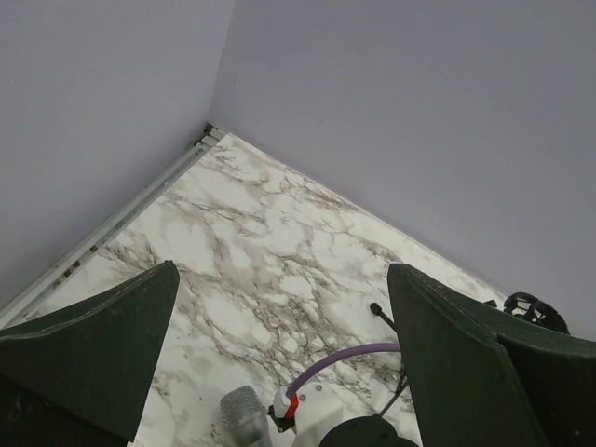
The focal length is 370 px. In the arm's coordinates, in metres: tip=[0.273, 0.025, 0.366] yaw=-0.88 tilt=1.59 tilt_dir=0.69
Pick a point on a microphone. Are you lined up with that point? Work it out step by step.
Microphone: at (243, 410)
Spot straight below the gripper: (169, 441)
Gap right in the image ≈ 0.066 m
Gap up in the image ≈ 0.025 m
Image right, in the arm's axes = (cos(yaw), sin(yaw)) = (cos(-0.88), sin(-0.88)) = (0.637, -0.771)
Image up, in the arm's axes = (-sin(yaw), cos(yaw)) = (0.771, 0.637)
Move = gap right * image right + gap up * image up = 0.066 * (0.637, -0.771) + 0.025 * (0.771, 0.637) = (0.061, -0.035) m
Goal = tip + move = (0.273, 0.025) + (0.061, -0.035) = (0.334, -0.010) m
Length of the move = sqrt(0.061^2 + (-0.035)^2) = 0.070 m
Lined up (within 0.02 m)? 0.070 >= 0.02, so no
